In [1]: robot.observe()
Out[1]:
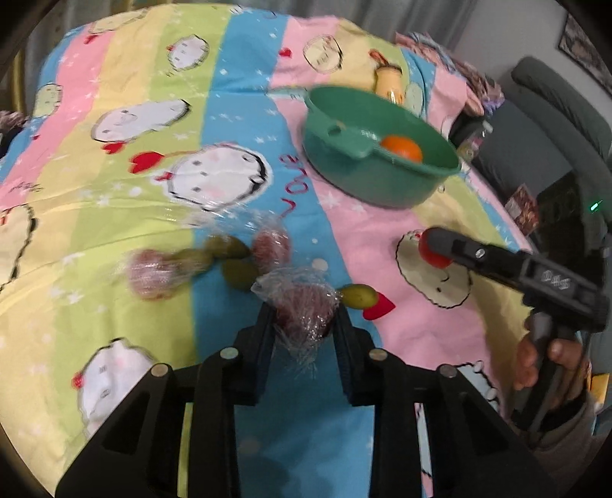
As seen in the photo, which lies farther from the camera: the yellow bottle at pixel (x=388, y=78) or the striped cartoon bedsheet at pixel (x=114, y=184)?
yellow bottle
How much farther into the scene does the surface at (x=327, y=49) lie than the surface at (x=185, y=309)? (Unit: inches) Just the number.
8.8
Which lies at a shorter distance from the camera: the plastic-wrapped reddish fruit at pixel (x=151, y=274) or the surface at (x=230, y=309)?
plastic-wrapped reddish fruit at pixel (x=151, y=274)
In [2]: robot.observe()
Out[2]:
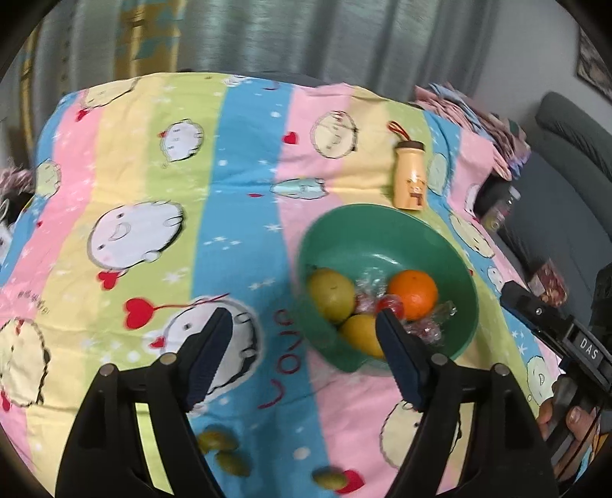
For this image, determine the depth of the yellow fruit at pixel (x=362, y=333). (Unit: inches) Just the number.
7.8
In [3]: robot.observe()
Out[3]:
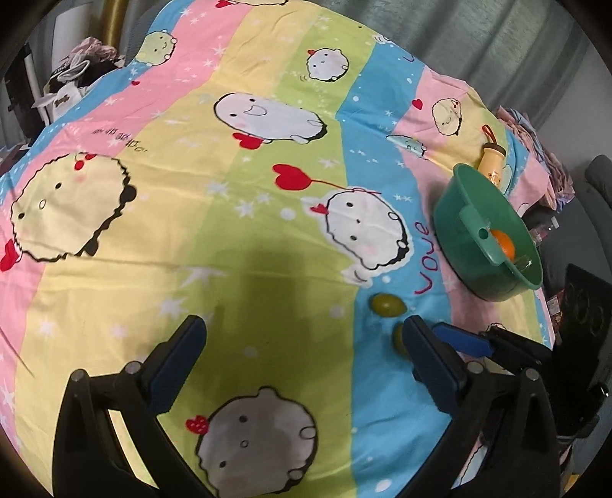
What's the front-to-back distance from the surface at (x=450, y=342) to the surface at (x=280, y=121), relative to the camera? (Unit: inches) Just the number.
5.3
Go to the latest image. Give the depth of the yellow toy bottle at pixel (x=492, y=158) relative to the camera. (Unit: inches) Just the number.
15.4
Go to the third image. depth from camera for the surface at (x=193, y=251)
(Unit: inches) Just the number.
5.9
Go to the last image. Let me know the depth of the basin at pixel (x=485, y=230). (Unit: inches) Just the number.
7.2
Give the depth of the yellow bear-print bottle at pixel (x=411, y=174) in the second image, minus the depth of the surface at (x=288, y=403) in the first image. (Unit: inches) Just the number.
11.5
